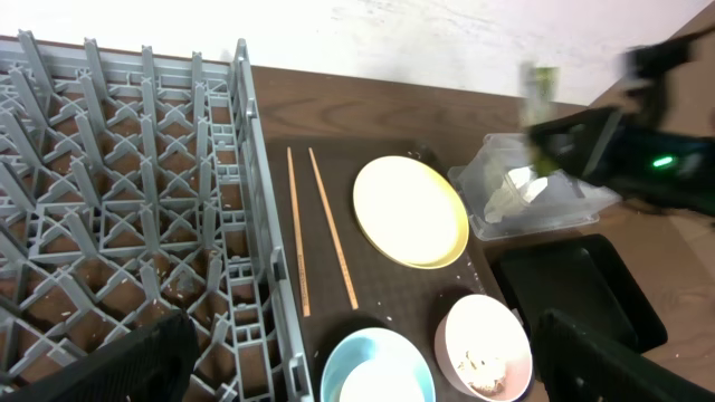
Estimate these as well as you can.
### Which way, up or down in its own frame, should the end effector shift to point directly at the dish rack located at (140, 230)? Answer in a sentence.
It's down.

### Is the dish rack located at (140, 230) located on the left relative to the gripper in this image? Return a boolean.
True

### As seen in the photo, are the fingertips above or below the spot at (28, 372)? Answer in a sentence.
In the photo, the fingertips are above the spot at (28, 372).

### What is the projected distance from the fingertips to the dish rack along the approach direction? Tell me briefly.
Still 25.5 cm.

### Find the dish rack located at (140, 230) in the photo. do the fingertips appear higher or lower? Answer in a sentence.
The fingertips are lower in the photo.

